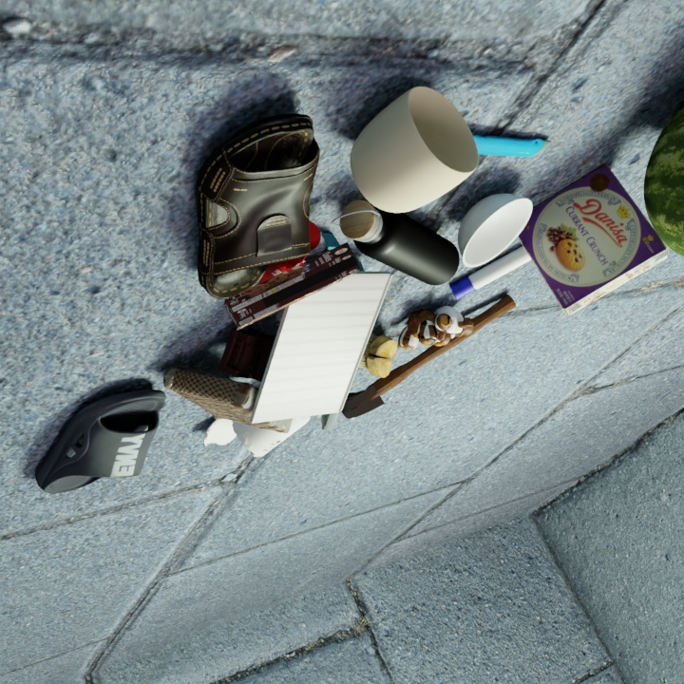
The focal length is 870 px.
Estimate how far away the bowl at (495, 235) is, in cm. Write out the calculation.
Edge pixels: (461, 261), (528, 198)
Physical size across the view ≈ 11.4 cm
Size in pixels = √((528 − 461)² + (261 − 198)²) = 92 px
Depth = focal length × physical size ÷ size in pixels = 870 × 11.4 ÷ 92 = 107.8 cm
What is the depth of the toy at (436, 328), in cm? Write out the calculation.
Edge pixels: (401, 335), (473, 323)
Physical size across the view ≈ 10.8 cm
Size in pixels = √((473 − 401)² + (335 − 323)²) = 73 px
Depth = focal length × physical size ÷ size in pixels = 870 × 10.8 ÷ 73 = 128.7 cm
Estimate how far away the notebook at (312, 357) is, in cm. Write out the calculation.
Edge pixels: (389, 273), (252, 423)
Physical size across the view ≈ 25.0 cm
Size in pixels = √((389 − 252)² + (423 − 273)²) = 203 px
Depth = focal length × physical size ÷ size in pixels = 870 × 25.0 ÷ 203 = 107.1 cm
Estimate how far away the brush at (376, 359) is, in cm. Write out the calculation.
Edge pixels: (389, 337), (371, 374)
Physical size across the view ≈ 5.9 cm
Size in pixels = √((389 − 371)² + (374 − 337)²) = 41 px
Depth = focal length × physical size ÷ size in pixels = 870 × 5.9 ÷ 41 = 125.2 cm
